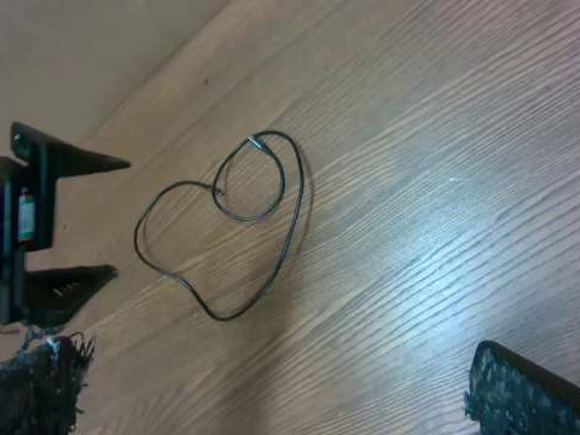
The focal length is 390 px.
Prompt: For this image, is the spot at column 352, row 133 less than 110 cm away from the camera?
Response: Yep

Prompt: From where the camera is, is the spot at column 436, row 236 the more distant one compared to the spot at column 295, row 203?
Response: Nope

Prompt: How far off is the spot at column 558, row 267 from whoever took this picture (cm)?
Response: 39.1

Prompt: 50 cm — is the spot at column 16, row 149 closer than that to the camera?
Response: Yep

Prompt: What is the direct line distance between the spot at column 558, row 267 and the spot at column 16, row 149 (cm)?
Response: 47.8

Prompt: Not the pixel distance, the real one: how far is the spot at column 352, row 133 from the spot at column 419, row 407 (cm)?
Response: 33.7

